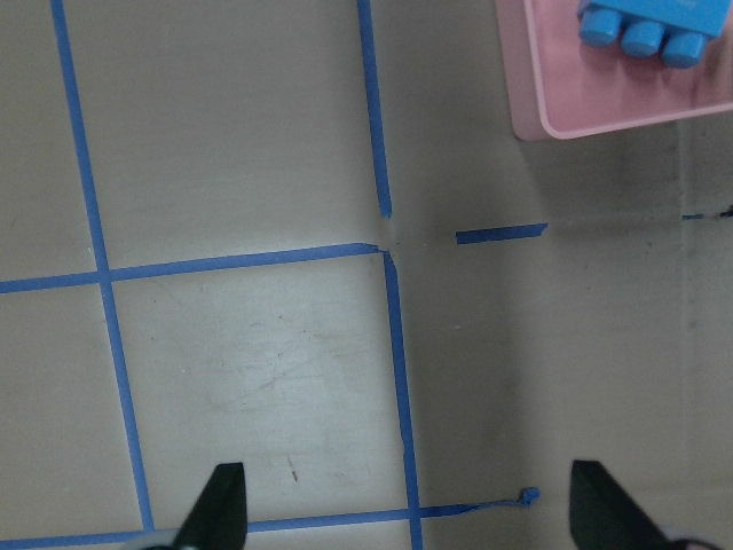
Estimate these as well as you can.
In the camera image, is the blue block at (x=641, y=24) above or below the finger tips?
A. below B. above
B
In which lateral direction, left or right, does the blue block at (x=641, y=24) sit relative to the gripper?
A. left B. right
B
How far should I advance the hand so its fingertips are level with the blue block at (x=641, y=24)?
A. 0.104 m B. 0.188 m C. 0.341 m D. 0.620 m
B
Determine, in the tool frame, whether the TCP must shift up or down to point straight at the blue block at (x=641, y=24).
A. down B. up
B
